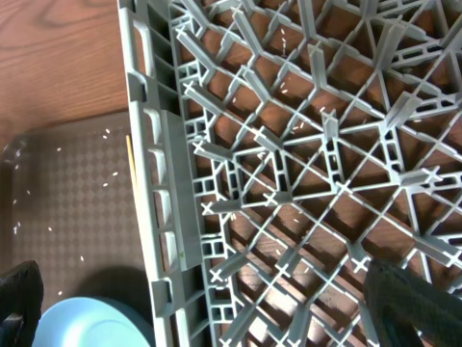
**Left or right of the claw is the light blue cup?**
Left

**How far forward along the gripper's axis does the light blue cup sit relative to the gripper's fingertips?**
About 0.203 m

